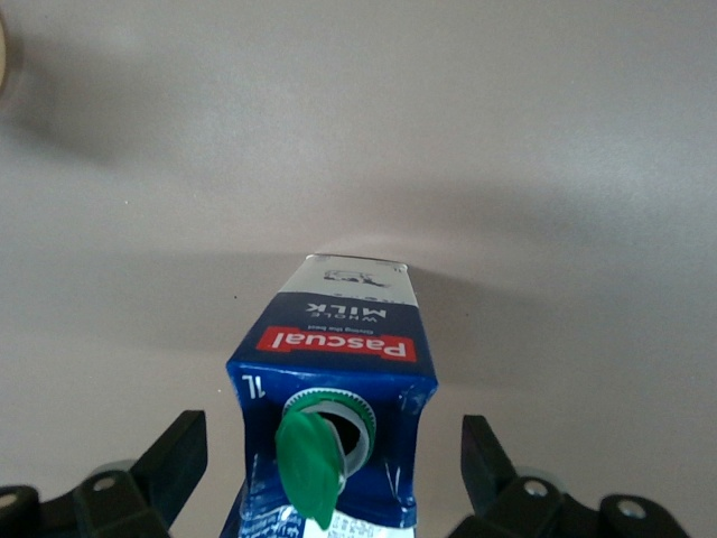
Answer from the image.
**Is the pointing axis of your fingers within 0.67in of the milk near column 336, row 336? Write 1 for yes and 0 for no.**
0

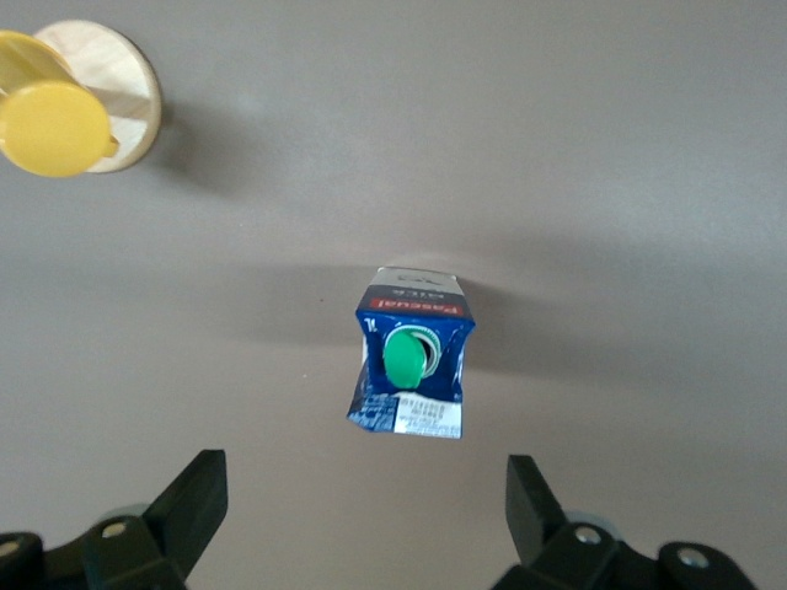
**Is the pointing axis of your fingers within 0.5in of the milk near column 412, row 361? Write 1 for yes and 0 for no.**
0

